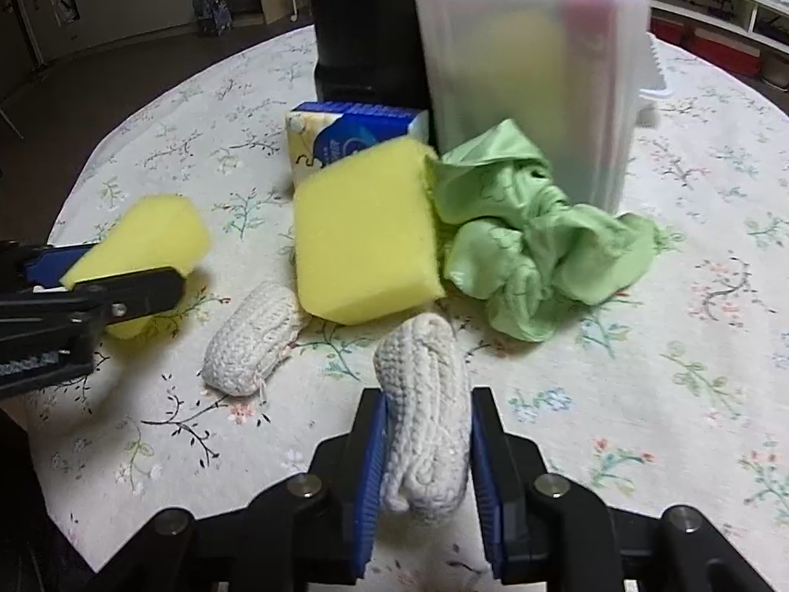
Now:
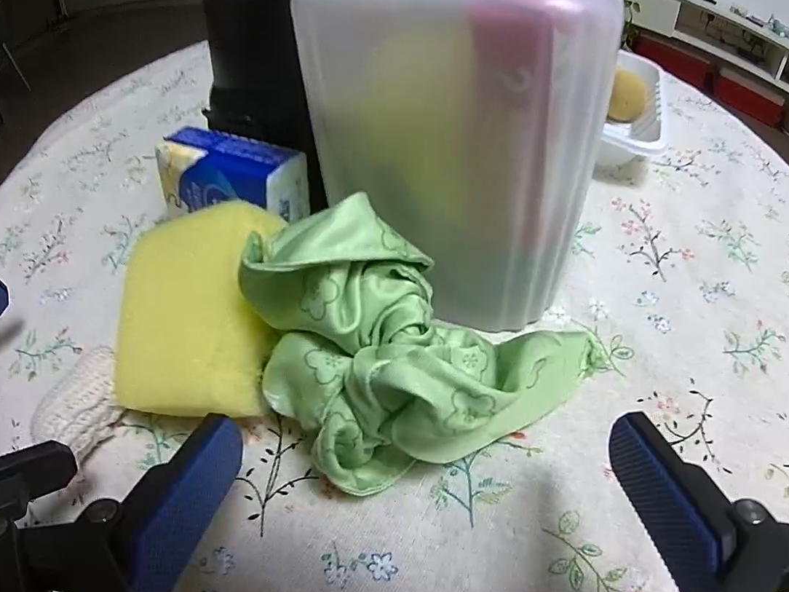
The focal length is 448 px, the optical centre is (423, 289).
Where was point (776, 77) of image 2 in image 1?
[749, 30]
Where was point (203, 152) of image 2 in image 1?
[338, 115]
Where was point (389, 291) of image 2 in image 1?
[537, 181]
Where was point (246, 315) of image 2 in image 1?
[430, 216]
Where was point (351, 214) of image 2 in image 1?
[509, 130]
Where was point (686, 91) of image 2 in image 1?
[674, 51]
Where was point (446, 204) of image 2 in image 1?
[550, 131]
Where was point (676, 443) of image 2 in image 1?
[731, 292]
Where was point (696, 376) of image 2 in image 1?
[733, 249]
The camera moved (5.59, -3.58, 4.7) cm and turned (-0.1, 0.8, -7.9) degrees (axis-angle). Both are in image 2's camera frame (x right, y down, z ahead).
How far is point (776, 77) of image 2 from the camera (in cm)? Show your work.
In image 1: (749, 30)
Lens distortion: too large to triangulate
Estimated depth ≈ 122.4 cm
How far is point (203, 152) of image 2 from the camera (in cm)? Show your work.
In image 1: (338, 115)
Lens distortion: too large to triangulate
Estimated depth ≈ 15.9 cm
